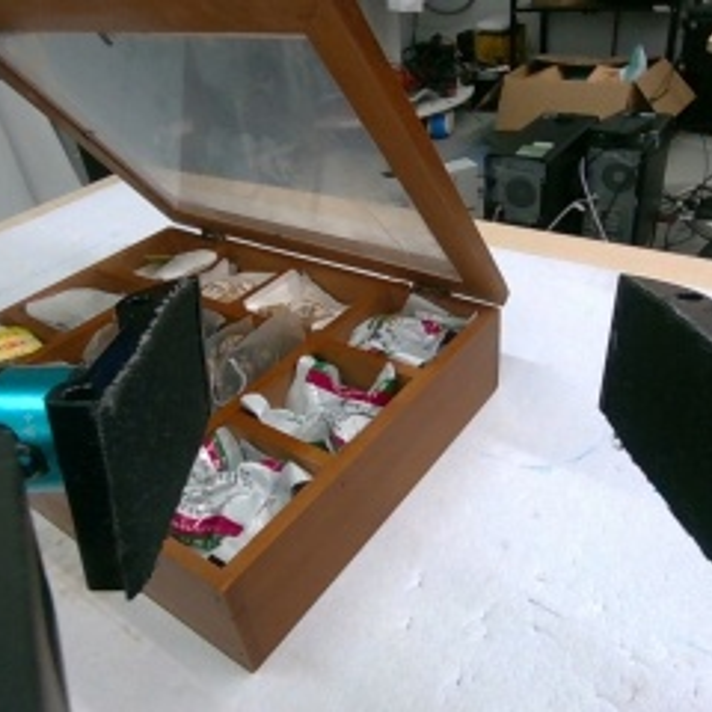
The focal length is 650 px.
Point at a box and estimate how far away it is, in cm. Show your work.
Pixel: (568, 84)
Edges: (502, 95), (680, 79)
Apparent span = √((680 − 502)² + (95 − 79)²) = 179 px
True span ≈ 65.8 cm
Distance from the camera = focal length × true span / apparent span = 650 × 65.8 / 179 = 238.9 cm
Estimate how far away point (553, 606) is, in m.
0.243
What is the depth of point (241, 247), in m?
0.418
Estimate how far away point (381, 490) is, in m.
0.274
